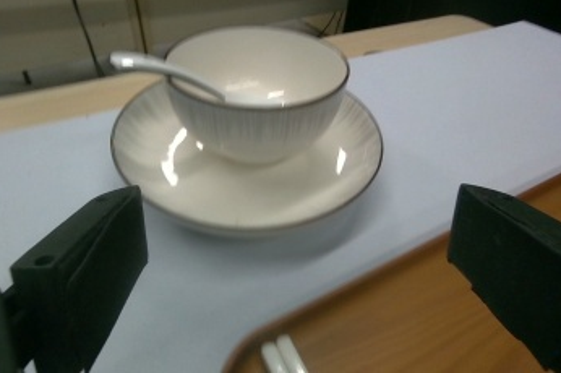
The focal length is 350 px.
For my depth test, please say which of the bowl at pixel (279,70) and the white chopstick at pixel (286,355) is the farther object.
the bowl
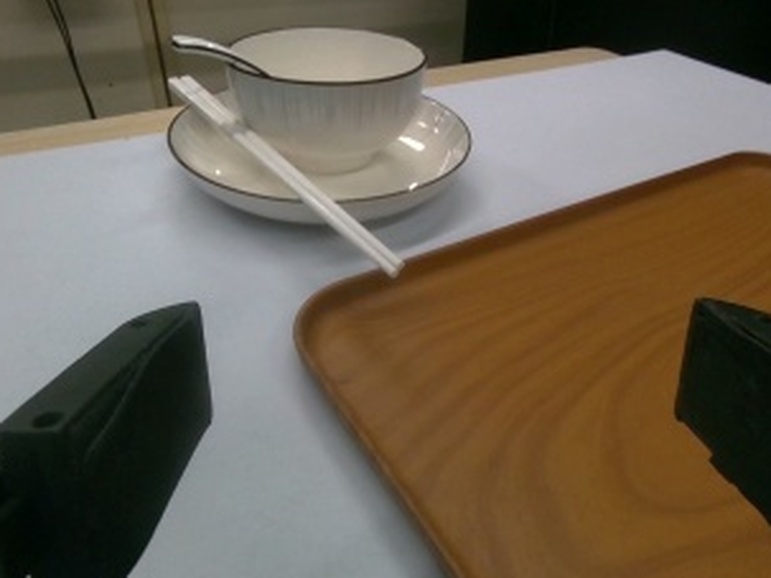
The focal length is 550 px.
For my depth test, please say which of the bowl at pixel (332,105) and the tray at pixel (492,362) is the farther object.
the bowl
